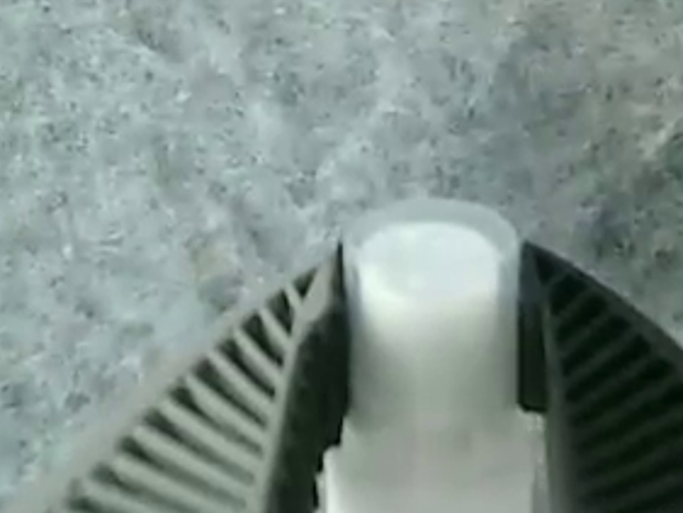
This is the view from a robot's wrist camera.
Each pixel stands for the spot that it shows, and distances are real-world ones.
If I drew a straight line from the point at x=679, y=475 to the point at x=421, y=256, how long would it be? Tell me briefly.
Somewhere around 43 mm.
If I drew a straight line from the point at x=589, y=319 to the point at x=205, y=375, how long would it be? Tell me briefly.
Somewhere around 42 mm.
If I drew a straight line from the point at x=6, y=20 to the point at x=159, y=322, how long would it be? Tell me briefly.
Somewhere around 63 mm.
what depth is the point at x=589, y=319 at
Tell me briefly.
Roughly 121 mm.
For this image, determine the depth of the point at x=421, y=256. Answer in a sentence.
It's 129 mm away.
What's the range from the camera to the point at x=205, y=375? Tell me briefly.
Somewhere near 114 mm.
